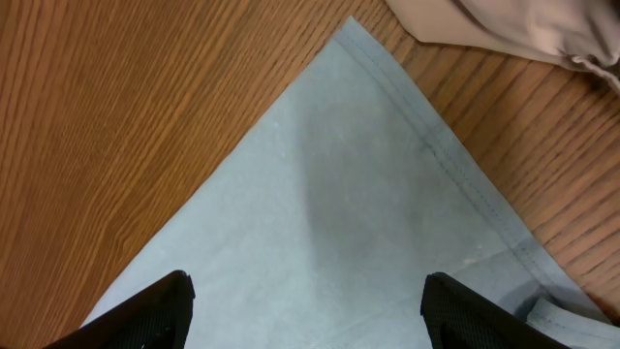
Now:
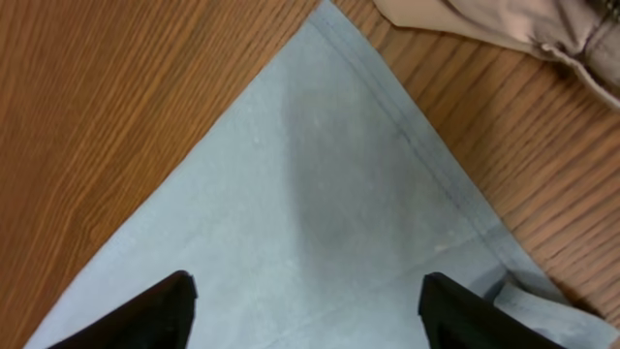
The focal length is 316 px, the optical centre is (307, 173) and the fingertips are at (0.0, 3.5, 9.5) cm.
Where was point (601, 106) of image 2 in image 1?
out of view
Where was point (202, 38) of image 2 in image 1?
[231, 56]
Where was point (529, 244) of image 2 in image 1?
[563, 258]
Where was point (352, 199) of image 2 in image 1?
[375, 212]
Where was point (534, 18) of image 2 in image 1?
[563, 32]
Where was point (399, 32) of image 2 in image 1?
[424, 47]
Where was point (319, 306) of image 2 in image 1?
[343, 319]
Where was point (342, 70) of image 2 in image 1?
[367, 85]
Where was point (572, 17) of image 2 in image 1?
[604, 32]
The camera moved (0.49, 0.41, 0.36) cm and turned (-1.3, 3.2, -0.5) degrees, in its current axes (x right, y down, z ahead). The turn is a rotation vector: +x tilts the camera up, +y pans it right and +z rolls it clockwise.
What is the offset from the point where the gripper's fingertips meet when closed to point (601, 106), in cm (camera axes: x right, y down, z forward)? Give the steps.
Same point in image 1: out of view, so can't triangulate
Depth: about 15.6 cm
Right of the camera: about 14.7 cm
Down from the camera: about -3.4 cm
From the fingertips = (right, down, depth) - fingertips = (14.7, -3.4, 15.6) - (0.0, 3.5, 9.5) = (14.7, -6.9, 6.1) cm
Would closing now pinch that exact spot? no
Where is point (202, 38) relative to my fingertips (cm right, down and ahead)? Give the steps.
Same point in image 1: (231, 56)
Lens distortion: small
Without the rotation = (231, 56) rotated by (1.3, -3.2, 0.5) degrees = (212, 45)
Disparity in x = 212 - 202 = 10 px
Pixels from centre = 212 - 307 = -95 px
Depth = (focal length * move right - pixels from centre * move ahead) / disparity = (316 * 0.49 - (-95) * 0.36) / 10 = (154.84 - (-34.2)) / 10 = 189.04 / 10 = 18.9 cm
Right of the camera = (x - centre x) * depth / focal length = (202 - 307) * 18.9 / 316 = -6.3 cm
Down from the camera = (y - centre y) * depth / focal length = (38 - 173) * 18.9 / 316 = -8.1 cm
From the fingertips = (right, down, depth) - fingertips = (-6.3, -8.1, 18.9) - (0.0, 3.5, 9.5) = (-6.3, -11.6, 9.4) cm
Would closing now pinch that exact spot? no
